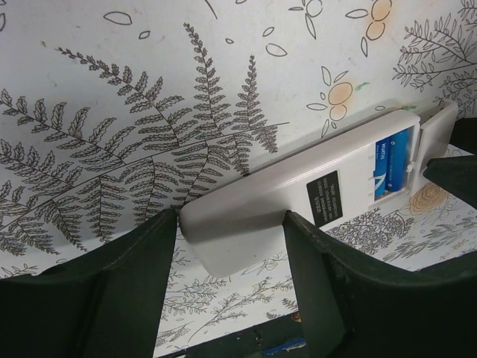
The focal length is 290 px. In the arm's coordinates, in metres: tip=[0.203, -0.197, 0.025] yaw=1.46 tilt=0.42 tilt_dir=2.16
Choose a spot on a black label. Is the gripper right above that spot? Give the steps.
Black label: pixel (323, 189)
Where the gripper would land: (229, 217)
Error right in the picture ≈ 0.047 m
Error up in the picture ≈ 0.013 m
Picture right, in the arm's axes = (cos(yaw), sin(yaw)) = (cos(1.46), sin(1.46)) = (0.111, 0.994)
Picture up, in the arm's axes = (-sin(yaw), cos(yaw)) = (-0.994, 0.111)
Move = error right × picture right + error up × picture up = 0.047 × (0.111, 0.994) + 0.013 × (-0.994, 0.111) = (-0.008, 0.048) m
Target = tip + move = (0.203, -0.197) + (-0.008, 0.048) = (0.195, -0.149) m
Distance to move = √((-0.008)² + 0.048²) = 0.049 m
Lined up (within 0.02 m)? 0.049 ≥ 0.02, so no
